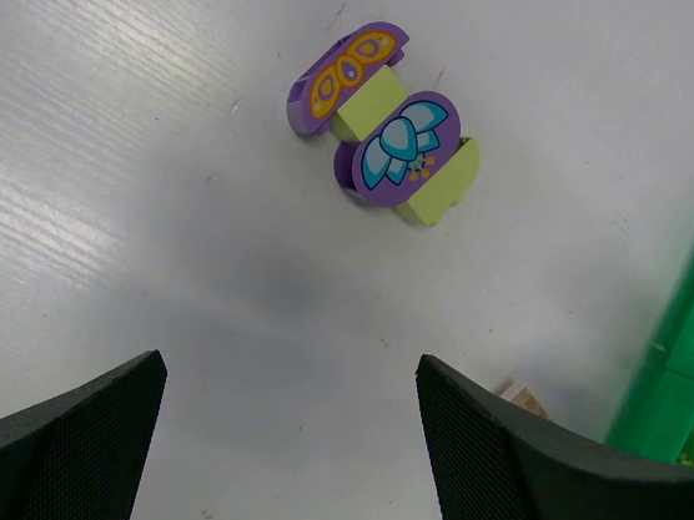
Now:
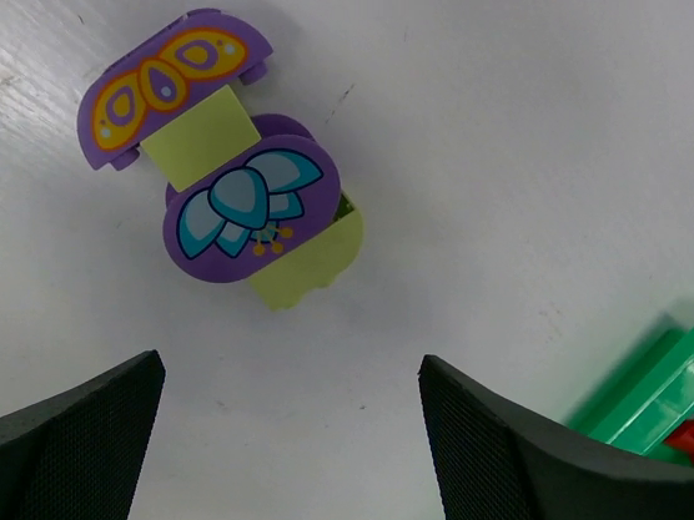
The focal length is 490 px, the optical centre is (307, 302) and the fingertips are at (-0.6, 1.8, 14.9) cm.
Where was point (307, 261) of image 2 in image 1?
[445, 182]
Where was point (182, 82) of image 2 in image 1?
[360, 66]
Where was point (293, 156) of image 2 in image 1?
[429, 104]
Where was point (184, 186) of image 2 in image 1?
[364, 136]
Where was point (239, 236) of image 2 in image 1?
[400, 167]
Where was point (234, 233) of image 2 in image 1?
[397, 166]
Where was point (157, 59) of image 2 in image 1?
[346, 54]
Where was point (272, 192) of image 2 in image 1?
[418, 132]
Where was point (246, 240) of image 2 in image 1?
[405, 170]
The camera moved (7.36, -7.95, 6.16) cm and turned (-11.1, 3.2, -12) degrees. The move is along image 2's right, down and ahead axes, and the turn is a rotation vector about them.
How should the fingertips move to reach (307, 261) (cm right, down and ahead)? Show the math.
Match in image 1: (445, 182)
Lens distortion: small
With the camera's turn undone = (445, 182) rotated by (11.1, -3.2, 12) degrees = (457, 110)
Parallax in y = 110 - 261 = -151 px
Pixels from centre = 110 - 302 = -192 px
Depth = (focal length · move down - pixels from centre · move ahead) / parallax = (490 · (-7.95) - (-192) · 6.16) / (-151) = (-3895.5 - (-1182.72)) / (-151) = -2712.78 / (-151) = 18.0 cm
Right of the camera = (x - centre x) · depth / focal length = (307 - 307) · 18.0 / 490 = 0.0 cm
Down from the camera = (y - centre y) · depth / focal length = (261 - 302) · 18.0 / 490 = -1.5 cm
Offset = (right, down, depth) - fingertips = (0.0, -1.5, 18.0) - (-0.6, 1.8, 14.9) = (0.6, -3.3, 3.1) cm
Between the fingers? no
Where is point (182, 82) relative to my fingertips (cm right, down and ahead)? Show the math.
Match in image 1: (360, 66)
Lens distortion: small
With the camera's turn undone = (360, 66) rotated by (11.1, -3.2, 12) degrees = (401, -45)
Parallax in x = 401 - 182 = 219 px
Pixels from centre = 401 - 307 = 94 px
Depth = (focal length · move right - pixels from centre · move ahead) / parallax = (490 · 7.36 - 94 · 6.16) / 219 = (3606.4 - 579.04) / 219 = 3027.36 / 219 = 13.8 cm
Right of the camera = (x - centre x) · depth / focal length = (182 - 307) · 13.8 / 490 = -3.5 cm
Down from the camera = (y - centre y) · depth / focal length = (82 - 302) · 13.8 / 490 = -6.2 cm
Offset = (right, down, depth) - fingertips = (-3.5, -6.2, 13.8) - (-0.6, 1.8, 14.9) = (-2.9, -8.0, -1.1) cm
Between the fingers? no
